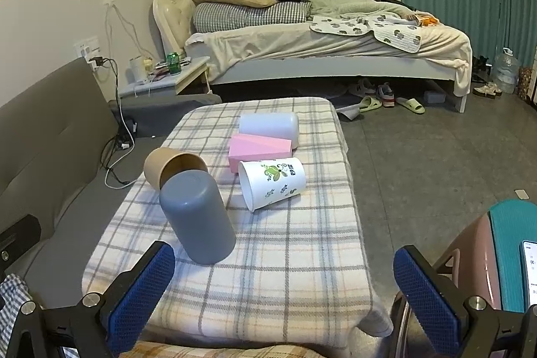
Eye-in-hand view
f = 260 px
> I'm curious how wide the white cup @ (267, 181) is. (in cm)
Roughly 5.7 cm.
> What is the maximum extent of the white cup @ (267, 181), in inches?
Around 3.9 in long.
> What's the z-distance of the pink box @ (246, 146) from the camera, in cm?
Looks like 41.4 cm.
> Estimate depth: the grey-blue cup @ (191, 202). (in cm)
Close to 25.8 cm.
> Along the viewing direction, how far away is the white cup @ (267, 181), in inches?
Somewhere near 13.5 in.
